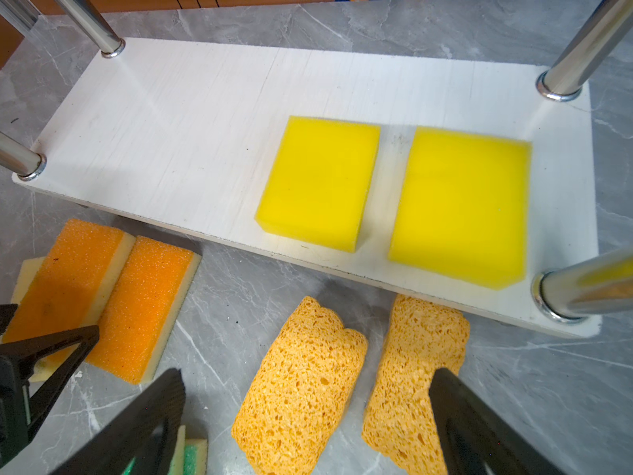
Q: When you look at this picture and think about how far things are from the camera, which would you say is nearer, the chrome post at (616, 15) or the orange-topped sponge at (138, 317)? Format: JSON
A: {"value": "chrome post"}
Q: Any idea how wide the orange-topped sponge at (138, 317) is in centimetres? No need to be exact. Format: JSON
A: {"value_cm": 7}
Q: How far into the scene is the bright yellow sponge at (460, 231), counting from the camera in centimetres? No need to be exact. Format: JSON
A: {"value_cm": 16}
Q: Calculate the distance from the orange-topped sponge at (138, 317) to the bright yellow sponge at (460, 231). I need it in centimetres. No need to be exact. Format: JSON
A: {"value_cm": 27}
